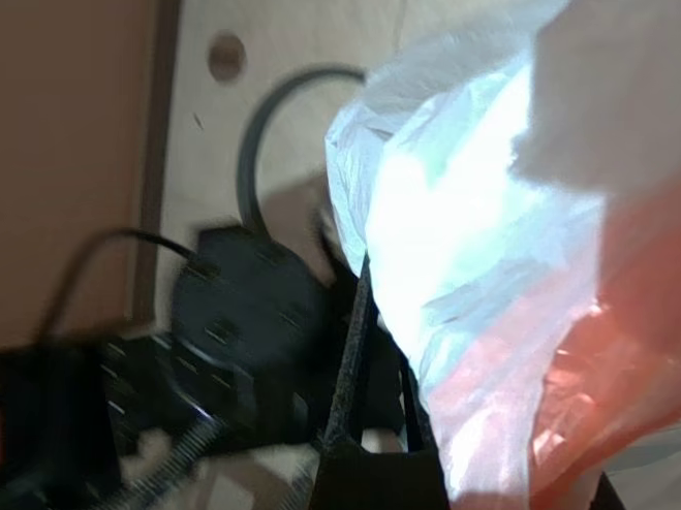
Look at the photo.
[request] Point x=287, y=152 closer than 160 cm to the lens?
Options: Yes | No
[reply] Yes
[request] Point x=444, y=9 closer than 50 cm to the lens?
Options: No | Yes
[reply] No
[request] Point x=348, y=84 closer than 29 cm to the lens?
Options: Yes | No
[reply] No
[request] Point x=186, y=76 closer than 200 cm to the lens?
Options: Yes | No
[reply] Yes
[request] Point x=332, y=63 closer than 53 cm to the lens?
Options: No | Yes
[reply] No
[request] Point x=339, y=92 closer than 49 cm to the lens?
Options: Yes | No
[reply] No
